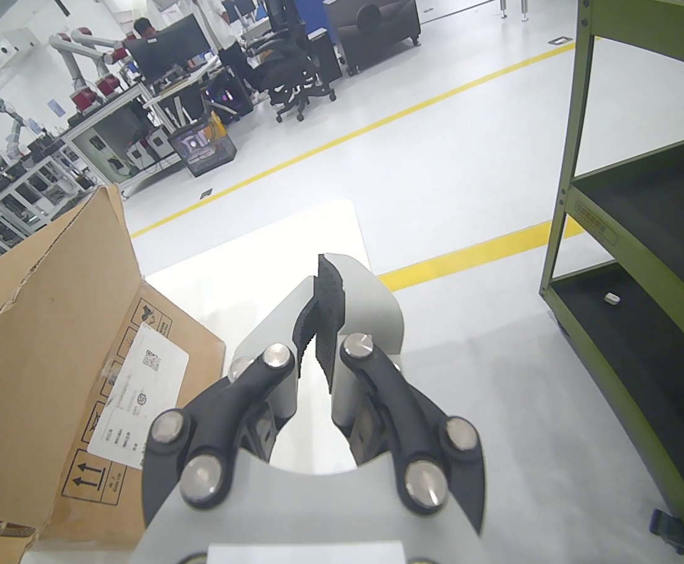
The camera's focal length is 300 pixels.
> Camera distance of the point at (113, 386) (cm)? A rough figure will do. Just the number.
25
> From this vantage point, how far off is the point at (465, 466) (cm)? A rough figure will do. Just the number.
6
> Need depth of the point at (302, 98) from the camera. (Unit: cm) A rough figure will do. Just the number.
264
